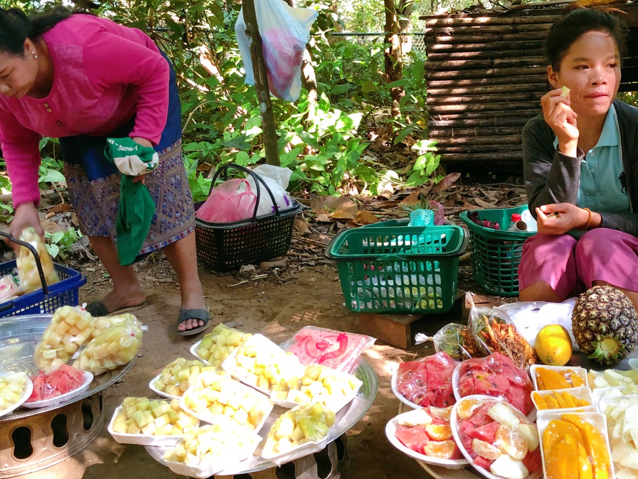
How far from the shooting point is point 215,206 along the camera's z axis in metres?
4.72

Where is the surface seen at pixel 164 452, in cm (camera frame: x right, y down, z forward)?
(-51, 71, 232)

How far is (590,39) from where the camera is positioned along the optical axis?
2.61 meters

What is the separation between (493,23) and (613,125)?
340 cm

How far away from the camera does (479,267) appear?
4.03 m

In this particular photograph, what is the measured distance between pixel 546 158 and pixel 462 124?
10.4 feet

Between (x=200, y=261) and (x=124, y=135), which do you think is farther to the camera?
(x=200, y=261)

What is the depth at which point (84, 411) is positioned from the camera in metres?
3.02

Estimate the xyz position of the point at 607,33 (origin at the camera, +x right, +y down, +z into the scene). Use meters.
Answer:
(1.17, -0.83, 2.65)

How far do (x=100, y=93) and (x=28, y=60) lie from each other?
0.37 m

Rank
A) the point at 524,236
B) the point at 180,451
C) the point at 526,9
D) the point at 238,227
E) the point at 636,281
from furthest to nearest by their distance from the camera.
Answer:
the point at 526,9
the point at 238,227
the point at 524,236
the point at 636,281
the point at 180,451

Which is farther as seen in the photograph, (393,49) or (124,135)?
(393,49)

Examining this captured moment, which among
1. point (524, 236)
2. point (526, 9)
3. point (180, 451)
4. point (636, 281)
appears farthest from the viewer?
point (526, 9)

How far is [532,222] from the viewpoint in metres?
3.69

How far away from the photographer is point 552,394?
6.87 ft

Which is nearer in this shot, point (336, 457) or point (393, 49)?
point (336, 457)

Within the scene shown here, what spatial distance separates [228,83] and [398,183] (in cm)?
201

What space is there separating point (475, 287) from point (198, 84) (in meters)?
3.93

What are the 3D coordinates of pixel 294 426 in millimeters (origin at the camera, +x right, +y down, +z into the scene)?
(-79, 623, 2300)

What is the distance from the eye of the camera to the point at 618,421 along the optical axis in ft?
6.41

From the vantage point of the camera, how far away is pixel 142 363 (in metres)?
3.68

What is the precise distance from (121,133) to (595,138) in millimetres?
2396

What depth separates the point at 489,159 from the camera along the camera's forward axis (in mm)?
6027
